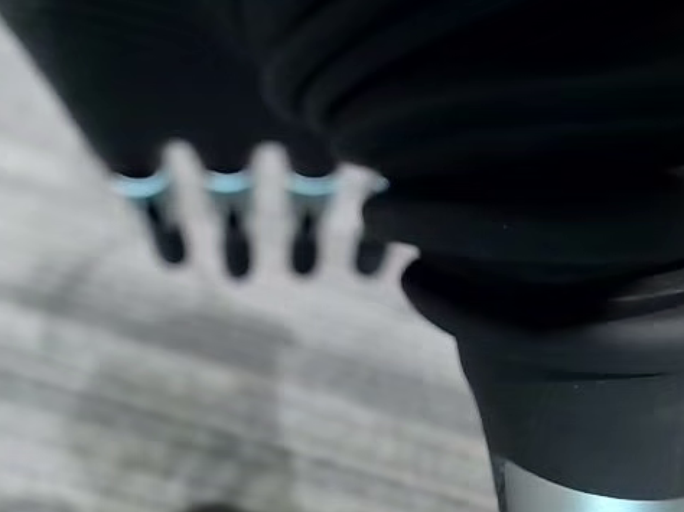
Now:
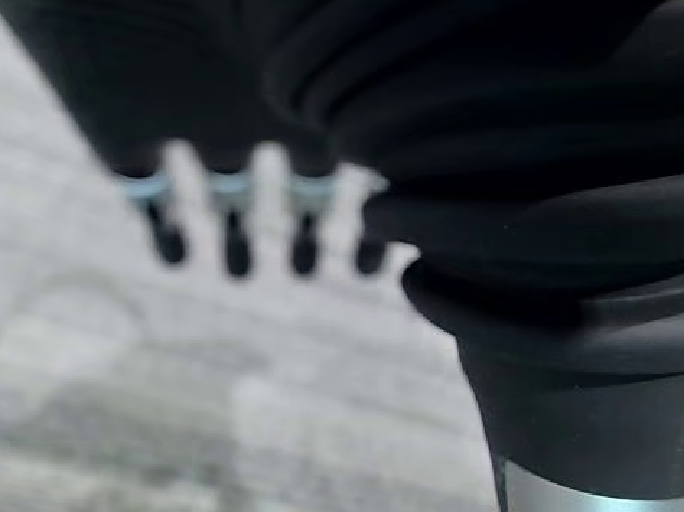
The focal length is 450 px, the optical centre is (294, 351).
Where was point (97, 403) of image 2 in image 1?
[172, 294]
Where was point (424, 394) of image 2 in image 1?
hidden
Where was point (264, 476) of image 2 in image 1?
[316, 367]
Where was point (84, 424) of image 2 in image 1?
[162, 312]
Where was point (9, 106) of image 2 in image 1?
hidden
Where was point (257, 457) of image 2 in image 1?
[310, 350]
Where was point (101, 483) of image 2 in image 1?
[177, 362]
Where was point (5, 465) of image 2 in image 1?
[100, 341]
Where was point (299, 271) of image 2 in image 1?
on the gripper
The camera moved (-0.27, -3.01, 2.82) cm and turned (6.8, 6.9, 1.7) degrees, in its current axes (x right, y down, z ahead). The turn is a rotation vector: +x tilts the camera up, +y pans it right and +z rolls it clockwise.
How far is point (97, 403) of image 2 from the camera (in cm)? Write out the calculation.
Match in image 1: (172, 294)
Lens distortion: small
Without the rotation = (172, 294) rotated by (-6.8, -6.9, -1.7) degrees = (112, 351)
Parallax in y = 351 − 403 = -52 px
Pixels from centre = 351 − 351 = 0 px
Depth = (focal length × move down − pixels from centre × move ahead) / parallax = (450 × (-3.01) − 0 × 2.82) / (-52) = (-1354.5 − 0) / (-52) = -1354.5 / (-52) = 26.0 cm
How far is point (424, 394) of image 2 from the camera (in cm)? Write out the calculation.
Match in image 1: hidden, so can't triangulate
Depth by eye ≈ 33.2 cm
